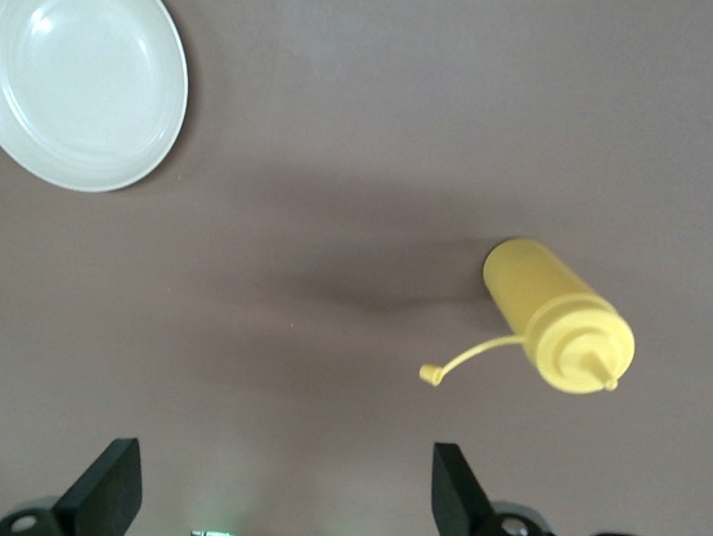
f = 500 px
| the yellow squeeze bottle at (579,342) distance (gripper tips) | 22.8 centimeters. |
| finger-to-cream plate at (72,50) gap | 42.9 centimeters. |
